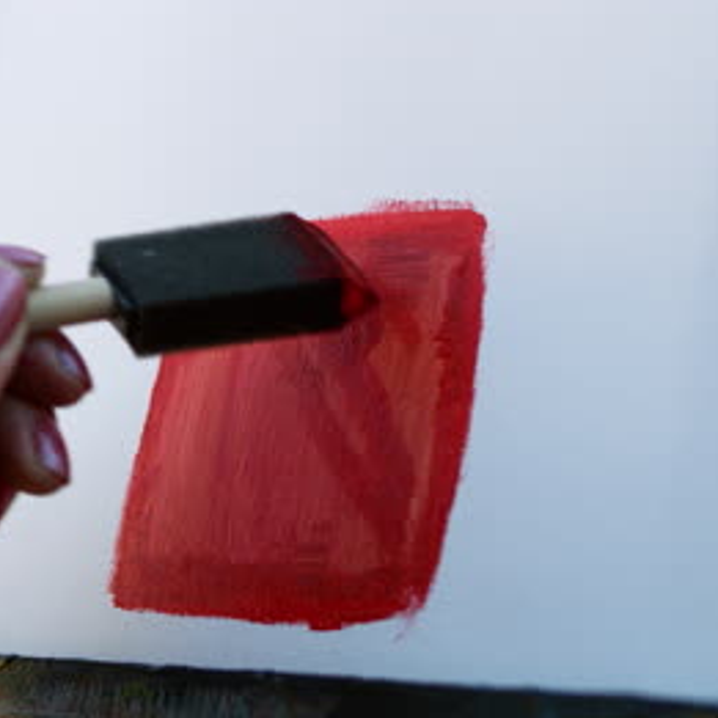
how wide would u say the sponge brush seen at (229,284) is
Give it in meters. 0.026 m
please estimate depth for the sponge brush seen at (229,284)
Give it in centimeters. 47.0 cm
